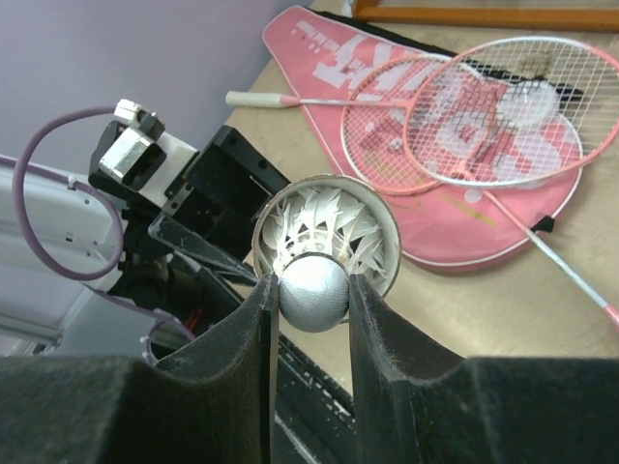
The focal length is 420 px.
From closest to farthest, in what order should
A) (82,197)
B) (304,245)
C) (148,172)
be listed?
(304,245), (148,172), (82,197)

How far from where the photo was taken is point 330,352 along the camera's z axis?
0.494m

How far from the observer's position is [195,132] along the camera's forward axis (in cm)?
85.6

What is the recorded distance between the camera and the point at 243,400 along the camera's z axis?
0.066 metres

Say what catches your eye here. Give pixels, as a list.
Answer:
- shuttlecock (325, 243)

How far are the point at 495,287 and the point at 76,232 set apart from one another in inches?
17.18

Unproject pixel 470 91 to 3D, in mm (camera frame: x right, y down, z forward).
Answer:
(200, -175, 517)

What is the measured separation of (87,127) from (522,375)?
82.3cm

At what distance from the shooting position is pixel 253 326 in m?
0.095

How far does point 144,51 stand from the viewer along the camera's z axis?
0.738 m

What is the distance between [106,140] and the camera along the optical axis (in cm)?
39.6

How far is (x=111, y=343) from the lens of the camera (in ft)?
2.375

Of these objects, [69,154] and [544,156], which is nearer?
[544,156]

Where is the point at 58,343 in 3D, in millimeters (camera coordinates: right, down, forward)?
(-486, 216, 815)

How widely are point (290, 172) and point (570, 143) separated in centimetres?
38.6

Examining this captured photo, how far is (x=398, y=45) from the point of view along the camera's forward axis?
63.4cm

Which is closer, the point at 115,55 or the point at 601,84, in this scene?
the point at 601,84

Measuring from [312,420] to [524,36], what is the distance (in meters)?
0.513
